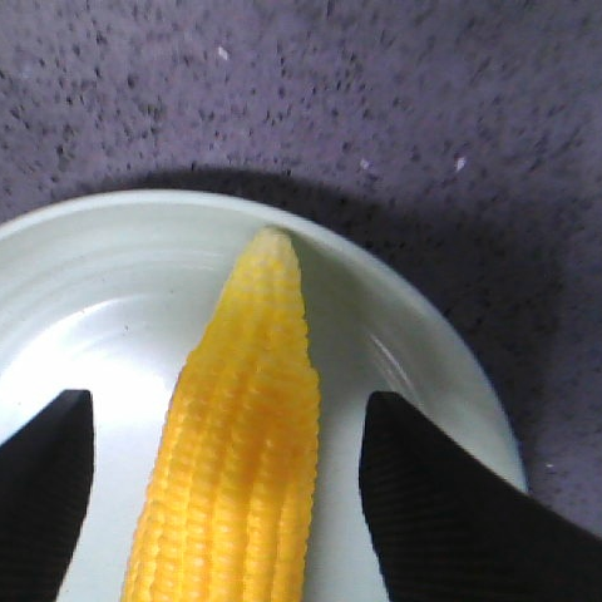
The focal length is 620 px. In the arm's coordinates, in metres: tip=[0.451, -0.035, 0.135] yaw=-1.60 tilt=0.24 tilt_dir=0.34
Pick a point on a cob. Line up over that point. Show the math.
Cob: at (226, 514)
Spot straight below the gripper: (239, 394)
Gap right in the image: about -0.002 m
Gap up in the image: about -0.025 m
Image right, in the arm's axes = (cos(yaw), sin(yaw)) = (cos(-1.60), sin(-1.60)) = (-0.029, -1.000)
Image up, in the arm's axes = (-sin(yaw), cos(yaw)) = (1.000, -0.029)
Move = gap right * image right + gap up * image up = -0.002 * (-0.029, -1.000) + (-0.025) * (1.000, -0.029) = (-0.025, 0.003) m
Goal = tip + move = (0.451, -0.035) + (-0.025, 0.003) = (0.426, -0.032) m
Length of the move = sqrt((-0.025)^2 + 0.003^2) = 0.025 m
Lined up already (within 0.02 m)? 0.025 >= 0.02, so no
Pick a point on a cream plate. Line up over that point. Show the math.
Cream plate: at (89, 294)
Spot straight below the gripper: (239, 394)
Gap right in the image: about -0.047 m
Gap up in the image: about 0.017 m
Image right, in the arm's axes = (cos(yaw), sin(yaw)) = (cos(-1.60), sin(-1.60)) = (-0.029, -1.000)
Image up, in the arm's axes = (-sin(yaw), cos(yaw)) = (1.000, -0.029)
Move = gap right * image right + gap up * image up = -0.047 * (-0.029, -1.000) + 0.017 * (1.000, -0.029) = (0.018, 0.047) m
Goal = tip + move = (0.451, -0.035) + (0.018, 0.047) = (0.469, 0.012) m
Length of the move = sqrt(0.018^2 + 0.047^2) = 0.050 m
Lined up already (within 0.02 m)? 0.050 >= 0.02, so no
